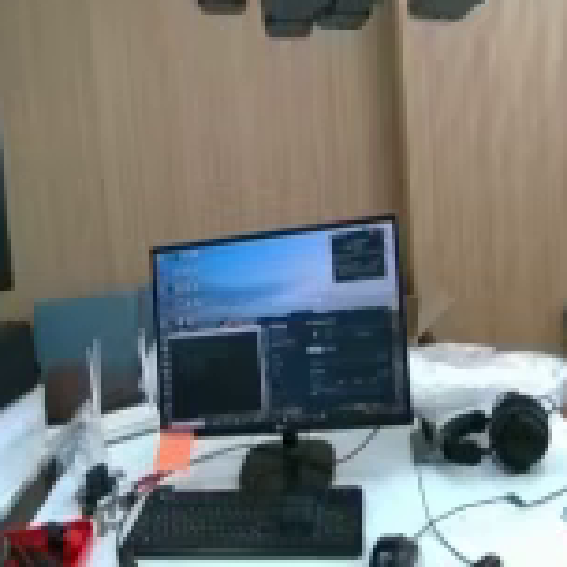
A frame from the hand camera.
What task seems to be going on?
no clear task, just a desk view

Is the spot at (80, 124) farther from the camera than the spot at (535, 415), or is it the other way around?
The spot at (80, 124)

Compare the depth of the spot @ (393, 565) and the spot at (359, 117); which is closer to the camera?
The spot @ (393, 565)

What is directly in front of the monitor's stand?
a black keyboard

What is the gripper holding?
nothing visible

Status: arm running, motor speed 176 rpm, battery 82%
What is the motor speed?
176 rpm

